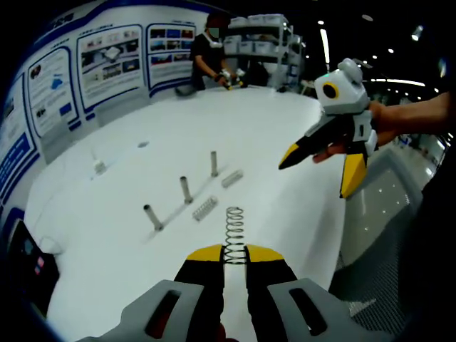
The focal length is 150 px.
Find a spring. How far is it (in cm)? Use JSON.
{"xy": [211, 202], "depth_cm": 26.7}
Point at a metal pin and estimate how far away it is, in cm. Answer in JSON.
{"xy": [184, 183], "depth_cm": 24.0}
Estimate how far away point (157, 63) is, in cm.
158.5
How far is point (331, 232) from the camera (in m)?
0.217
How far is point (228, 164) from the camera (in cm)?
36.2
